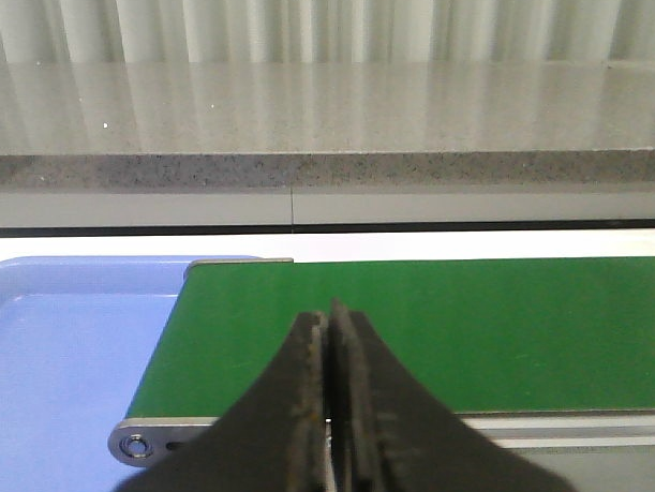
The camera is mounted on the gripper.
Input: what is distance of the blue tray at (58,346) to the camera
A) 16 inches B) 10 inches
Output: A)
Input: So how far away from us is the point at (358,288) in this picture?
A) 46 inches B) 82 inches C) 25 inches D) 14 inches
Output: D)
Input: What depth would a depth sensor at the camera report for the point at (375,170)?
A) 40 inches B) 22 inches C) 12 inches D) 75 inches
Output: B)
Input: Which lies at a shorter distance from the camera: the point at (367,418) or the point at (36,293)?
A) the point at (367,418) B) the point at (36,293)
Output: A)
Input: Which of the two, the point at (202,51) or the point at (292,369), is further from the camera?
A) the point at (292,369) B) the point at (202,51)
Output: B)
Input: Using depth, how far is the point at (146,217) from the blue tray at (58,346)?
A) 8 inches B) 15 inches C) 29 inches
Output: A)
